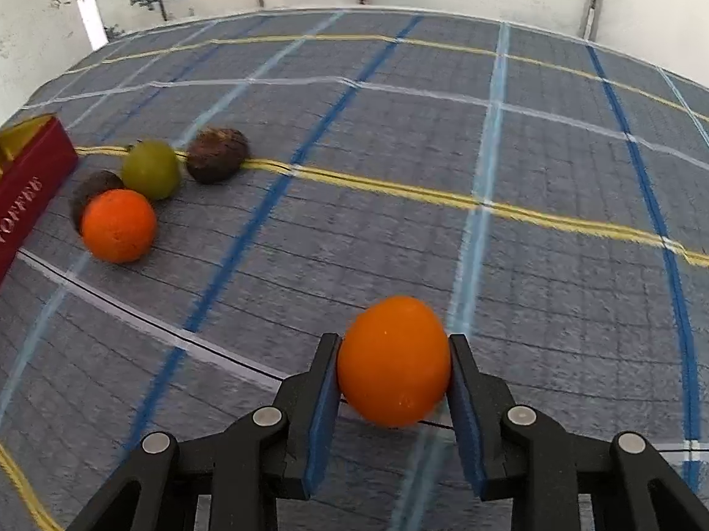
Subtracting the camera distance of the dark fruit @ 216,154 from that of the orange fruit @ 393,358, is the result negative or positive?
Negative.
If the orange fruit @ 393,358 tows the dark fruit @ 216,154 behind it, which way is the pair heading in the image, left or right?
Right.
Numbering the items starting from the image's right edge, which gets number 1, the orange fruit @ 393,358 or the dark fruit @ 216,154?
The orange fruit.
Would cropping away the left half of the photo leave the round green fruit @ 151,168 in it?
No.
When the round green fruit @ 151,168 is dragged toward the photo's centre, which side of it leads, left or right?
Right.
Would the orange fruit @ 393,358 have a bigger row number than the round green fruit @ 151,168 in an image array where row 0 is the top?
Yes.
